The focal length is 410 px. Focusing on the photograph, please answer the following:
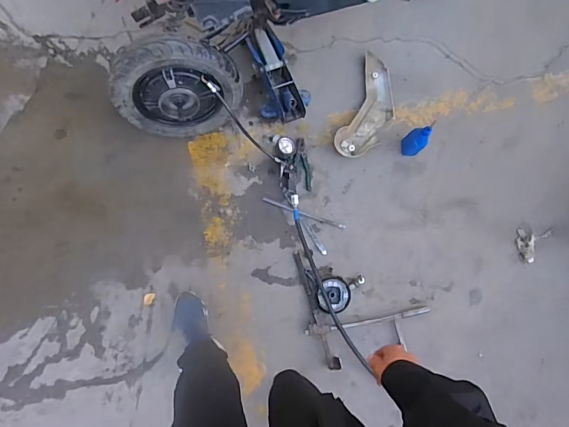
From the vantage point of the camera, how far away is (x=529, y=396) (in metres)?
1.40

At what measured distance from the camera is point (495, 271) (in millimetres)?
1463

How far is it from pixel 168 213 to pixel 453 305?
1039mm

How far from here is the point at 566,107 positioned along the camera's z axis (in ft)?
4.81

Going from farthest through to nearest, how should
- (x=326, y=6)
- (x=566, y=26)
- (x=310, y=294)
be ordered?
(x=566, y=26) → (x=310, y=294) → (x=326, y=6)

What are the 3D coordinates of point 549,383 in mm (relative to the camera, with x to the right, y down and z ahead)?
(920, 589, 1421)

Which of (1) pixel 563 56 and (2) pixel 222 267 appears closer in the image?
(2) pixel 222 267

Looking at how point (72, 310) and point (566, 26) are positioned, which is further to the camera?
point (566, 26)

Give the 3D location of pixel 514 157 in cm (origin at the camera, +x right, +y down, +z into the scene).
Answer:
(81.4, -19.7, 144.9)

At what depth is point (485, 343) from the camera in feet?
4.66

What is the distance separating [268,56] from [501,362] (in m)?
1.31

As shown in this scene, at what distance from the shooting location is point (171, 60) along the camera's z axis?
110.5 cm

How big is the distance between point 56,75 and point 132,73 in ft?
1.62

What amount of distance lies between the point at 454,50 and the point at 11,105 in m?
1.62

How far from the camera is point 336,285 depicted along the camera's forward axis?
4.557 feet

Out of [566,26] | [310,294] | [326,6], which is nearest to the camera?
[326,6]

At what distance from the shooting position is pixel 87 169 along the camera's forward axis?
1.41 metres

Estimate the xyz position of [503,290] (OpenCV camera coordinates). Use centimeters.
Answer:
(78.2, 27.3, 146.0)

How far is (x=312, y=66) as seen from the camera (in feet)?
4.91

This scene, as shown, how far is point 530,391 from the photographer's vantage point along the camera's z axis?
4.596 feet

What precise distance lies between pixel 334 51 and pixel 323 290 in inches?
33.61

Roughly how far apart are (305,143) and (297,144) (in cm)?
2.9

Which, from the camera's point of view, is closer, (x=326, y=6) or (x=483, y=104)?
(x=326, y=6)
